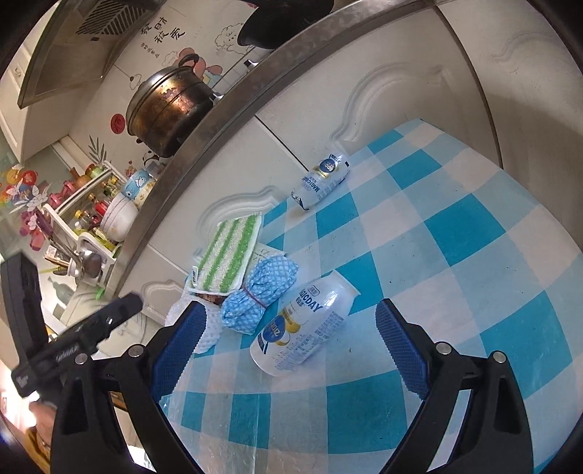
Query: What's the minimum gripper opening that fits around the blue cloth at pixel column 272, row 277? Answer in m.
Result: 0.04 m
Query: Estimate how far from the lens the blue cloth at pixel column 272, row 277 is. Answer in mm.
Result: 229 mm
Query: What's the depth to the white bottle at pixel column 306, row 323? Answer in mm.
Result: 150 mm
